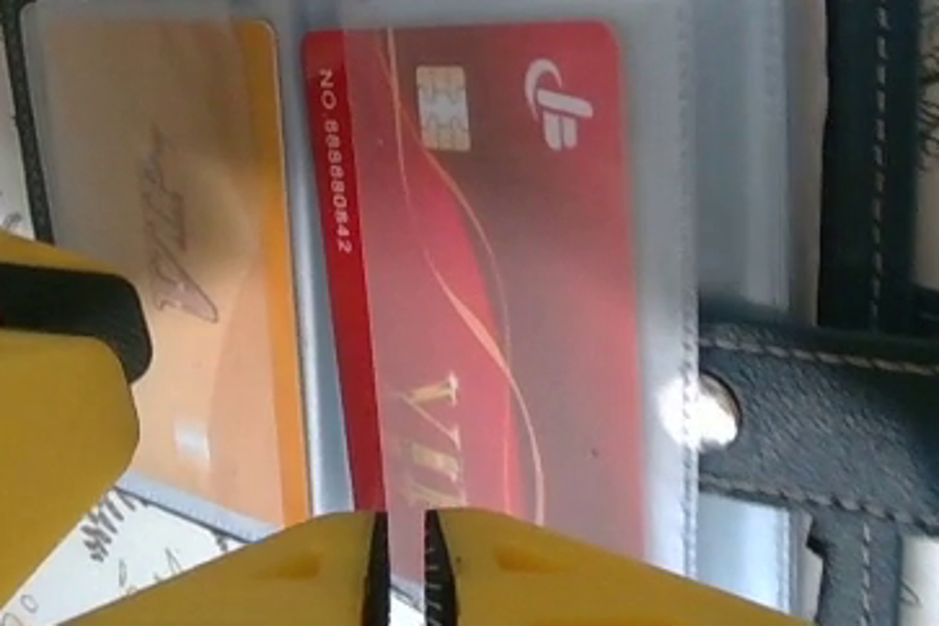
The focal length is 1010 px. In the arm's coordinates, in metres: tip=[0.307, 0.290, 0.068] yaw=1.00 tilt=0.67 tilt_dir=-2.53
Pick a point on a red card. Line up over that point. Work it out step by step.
Red card: at (466, 143)
Spot straight below the gripper: (595, 404)
Offset right in the image: about -0.020 m
Offset up in the image: about 0.031 m
Image right, in the arm's axes = (cos(yaw), sin(yaw)) = (cos(1.00), sin(1.00)) = (0.540, 0.841)
Image up, in the arm's axes = (-sin(yaw), cos(yaw)) = (-0.841, 0.540)
Move = offset right * image right + offset up * image up = -0.020 * (0.540, 0.841) + 0.031 * (-0.841, 0.540) = (-0.037, 0.000) m
Goal = tip + move = (0.307, 0.290) + (-0.037, 0.000) = (0.270, 0.290) m
Length of the move = sqrt((-0.037)^2 + 0.000^2) = 0.037 m
Already lined up (within 0.02 m)? 0.037 >= 0.02, so no
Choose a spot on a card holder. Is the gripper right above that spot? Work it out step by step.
Card holder: at (867, 404)
Spot straight below the gripper: (595, 404)
Offset right in the image: about 0.031 m
Offset up in the image: about 0.008 m
Image right, in the arm's axes = (cos(yaw), sin(yaw)) = (cos(1.00), sin(1.00)) = (0.540, 0.841)
Image up, in the arm's axes = (-sin(yaw), cos(yaw)) = (-0.841, 0.540)
Move = offset right * image right + offset up * image up = 0.031 * (0.540, 0.841) + 0.008 * (-0.841, 0.540) = (0.010, 0.030) m
Goal = tip + move = (0.307, 0.290) + (0.010, 0.030) = (0.317, 0.320) m
Length of the move = sqrt(0.010^2 + 0.030^2) = 0.032 m
Lined up (within 0.02 m)? 0.032 >= 0.02, so no
